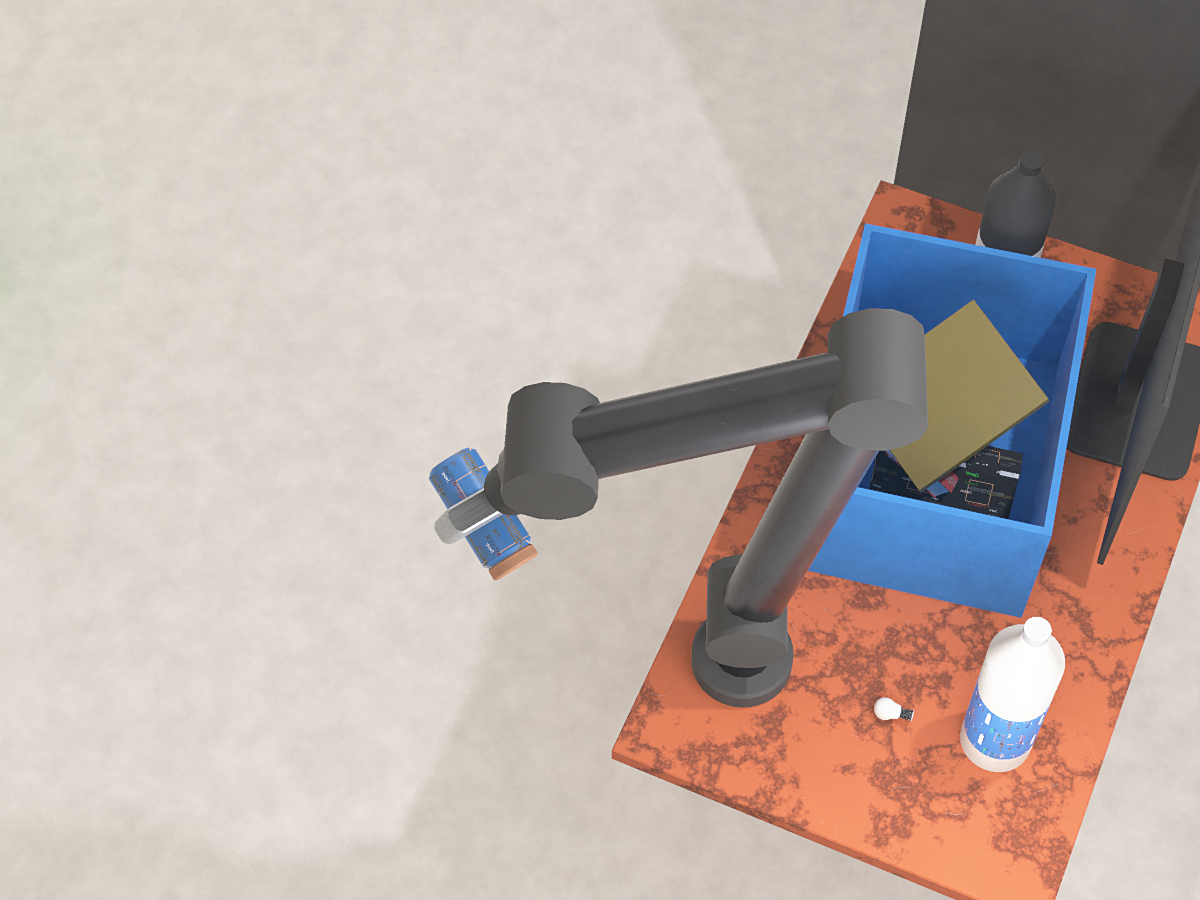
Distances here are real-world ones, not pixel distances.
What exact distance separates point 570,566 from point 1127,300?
1.217 m

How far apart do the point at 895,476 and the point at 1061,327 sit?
12.21 inches

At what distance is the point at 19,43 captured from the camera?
439.6 cm

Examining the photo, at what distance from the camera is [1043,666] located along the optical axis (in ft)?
7.717

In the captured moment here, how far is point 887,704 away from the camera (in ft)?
8.489

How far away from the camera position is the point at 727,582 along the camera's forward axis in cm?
250.0

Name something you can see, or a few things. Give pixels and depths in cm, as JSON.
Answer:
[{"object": "box", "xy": [967, 395], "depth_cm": 261.7}, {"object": "jar", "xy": [497, 535], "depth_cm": 231.3}]

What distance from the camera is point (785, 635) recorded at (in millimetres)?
2492

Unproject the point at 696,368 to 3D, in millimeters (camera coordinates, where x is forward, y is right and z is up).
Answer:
(3963, 182, 154)

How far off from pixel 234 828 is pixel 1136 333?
1.685m

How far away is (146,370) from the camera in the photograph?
3976mm

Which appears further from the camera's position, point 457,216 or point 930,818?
point 457,216

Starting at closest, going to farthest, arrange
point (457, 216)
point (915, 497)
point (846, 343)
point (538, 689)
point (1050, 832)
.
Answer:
point (846, 343)
point (1050, 832)
point (915, 497)
point (538, 689)
point (457, 216)

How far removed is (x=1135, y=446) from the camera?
2547 mm

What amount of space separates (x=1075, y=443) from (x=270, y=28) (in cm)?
226.6

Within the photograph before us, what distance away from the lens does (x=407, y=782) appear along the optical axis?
11.635ft

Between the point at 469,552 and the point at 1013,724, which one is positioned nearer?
the point at 1013,724

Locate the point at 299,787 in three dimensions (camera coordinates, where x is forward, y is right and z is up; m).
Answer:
(3.544, -0.508, -0.570)
